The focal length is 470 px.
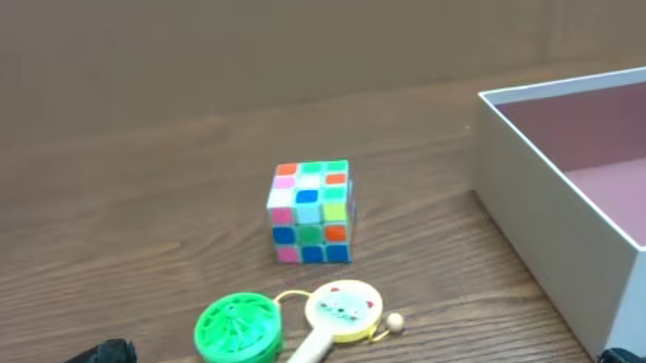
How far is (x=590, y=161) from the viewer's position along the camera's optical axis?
405mm

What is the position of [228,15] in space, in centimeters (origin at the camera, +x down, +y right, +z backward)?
(-19.0, -10.6, -55.9)

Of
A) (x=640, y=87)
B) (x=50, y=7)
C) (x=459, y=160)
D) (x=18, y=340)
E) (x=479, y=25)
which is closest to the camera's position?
(x=18, y=340)

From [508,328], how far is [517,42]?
0.456 meters

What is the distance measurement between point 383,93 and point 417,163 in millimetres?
177

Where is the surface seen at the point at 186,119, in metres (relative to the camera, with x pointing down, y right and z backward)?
(-0.077, -0.169, -0.614)

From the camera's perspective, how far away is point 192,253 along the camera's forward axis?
15.30 inches

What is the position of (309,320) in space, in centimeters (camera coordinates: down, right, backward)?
(8.9, -0.8, -30.1)

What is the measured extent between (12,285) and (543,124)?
444 mm

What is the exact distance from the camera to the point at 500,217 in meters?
0.356

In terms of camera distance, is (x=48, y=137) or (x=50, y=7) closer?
(x=50, y=7)

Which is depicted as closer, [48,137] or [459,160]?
[459,160]

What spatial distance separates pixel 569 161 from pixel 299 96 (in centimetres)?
34.4

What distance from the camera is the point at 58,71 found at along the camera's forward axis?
1.881 feet

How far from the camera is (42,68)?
0.569 metres

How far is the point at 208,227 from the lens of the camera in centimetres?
41.6

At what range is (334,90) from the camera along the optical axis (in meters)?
0.622

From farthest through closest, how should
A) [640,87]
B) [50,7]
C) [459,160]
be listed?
[50,7]
[459,160]
[640,87]

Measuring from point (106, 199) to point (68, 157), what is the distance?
129mm

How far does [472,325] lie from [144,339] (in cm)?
21.5

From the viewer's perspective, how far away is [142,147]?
1.852 ft

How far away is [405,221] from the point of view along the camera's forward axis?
385 mm

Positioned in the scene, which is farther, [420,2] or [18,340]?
[420,2]
